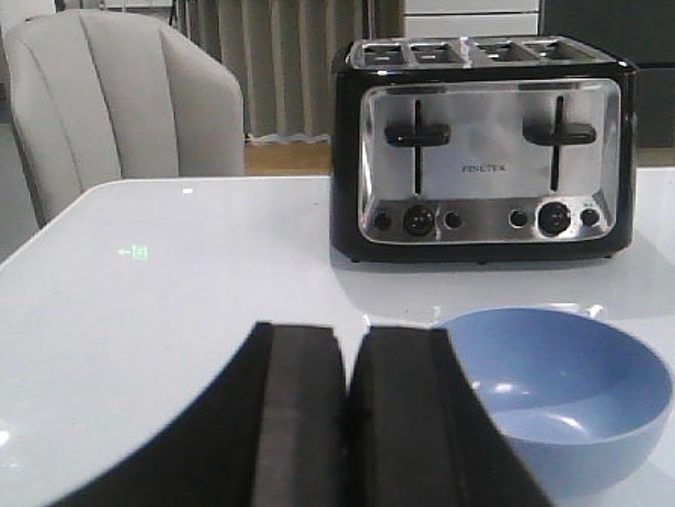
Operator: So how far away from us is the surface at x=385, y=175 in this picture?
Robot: 62.3 centimeters.
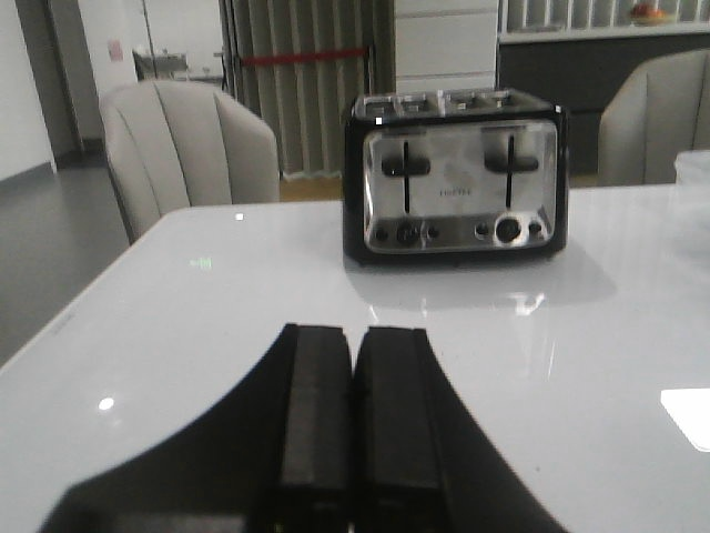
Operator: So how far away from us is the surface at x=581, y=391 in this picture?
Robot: 41.9 centimeters.
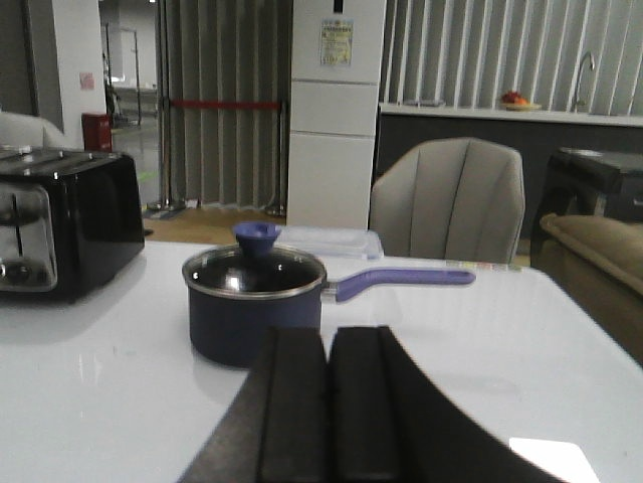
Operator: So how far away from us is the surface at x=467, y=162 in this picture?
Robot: 161.2 centimeters.
